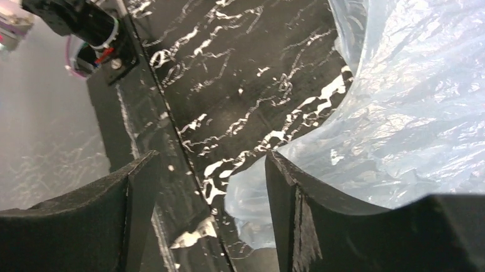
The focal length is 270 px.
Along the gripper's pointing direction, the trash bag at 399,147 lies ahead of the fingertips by 0.032 metres.
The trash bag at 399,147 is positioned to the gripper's right.
